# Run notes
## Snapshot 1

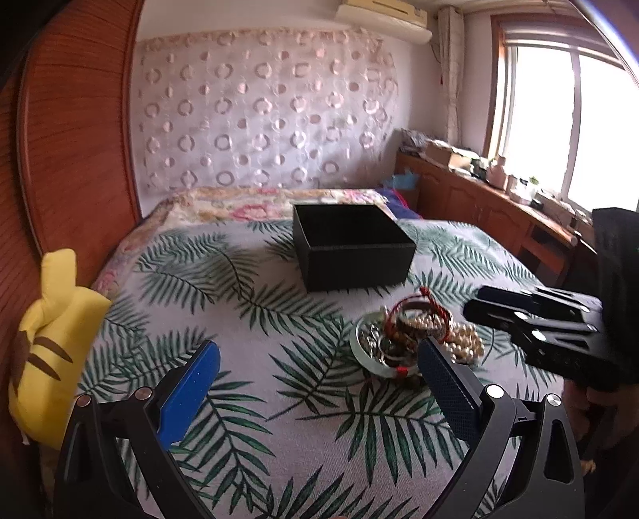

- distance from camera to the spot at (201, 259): 311 millimetres
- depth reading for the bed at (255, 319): 235 millimetres
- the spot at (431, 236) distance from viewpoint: 421 millimetres
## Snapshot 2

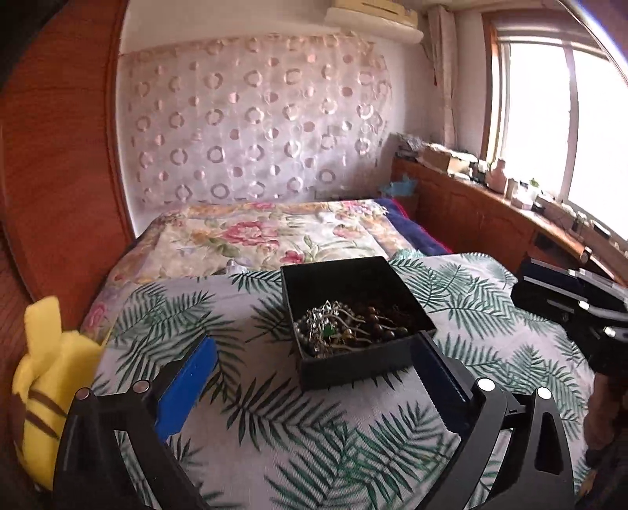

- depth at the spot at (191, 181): 1758 millimetres
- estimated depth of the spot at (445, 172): 1486 millimetres
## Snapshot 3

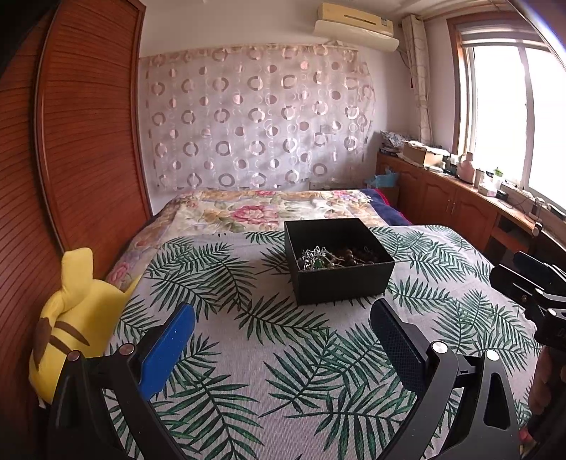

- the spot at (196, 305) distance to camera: 259 millimetres
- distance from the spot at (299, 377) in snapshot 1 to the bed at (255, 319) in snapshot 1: 78 millimetres
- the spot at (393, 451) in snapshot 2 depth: 151 millimetres
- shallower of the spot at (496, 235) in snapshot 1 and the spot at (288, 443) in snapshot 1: the spot at (288, 443) in snapshot 1
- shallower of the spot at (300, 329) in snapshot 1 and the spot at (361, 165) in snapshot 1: the spot at (300, 329) in snapshot 1
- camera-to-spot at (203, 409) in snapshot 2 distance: 176 millimetres
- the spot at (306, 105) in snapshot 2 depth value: 1644 millimetres
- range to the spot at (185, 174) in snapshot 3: 1991 millimetres
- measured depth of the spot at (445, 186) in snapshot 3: 1258 millimetres
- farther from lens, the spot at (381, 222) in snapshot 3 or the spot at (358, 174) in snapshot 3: the spot at (358, 174) in snapshot 3
